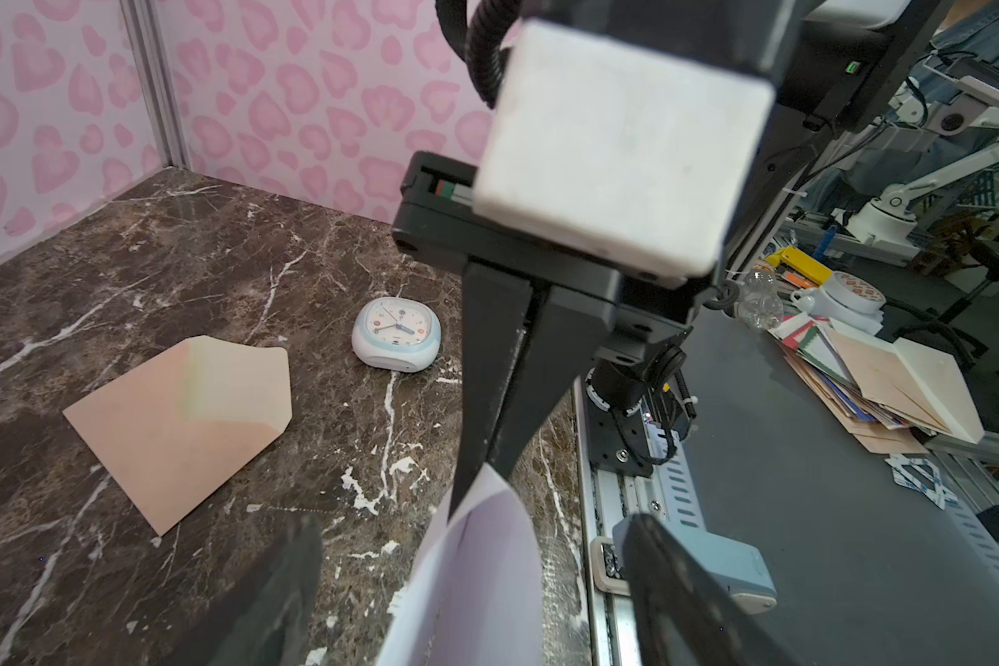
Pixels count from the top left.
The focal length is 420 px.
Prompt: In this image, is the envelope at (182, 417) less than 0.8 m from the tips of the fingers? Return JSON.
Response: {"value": true}

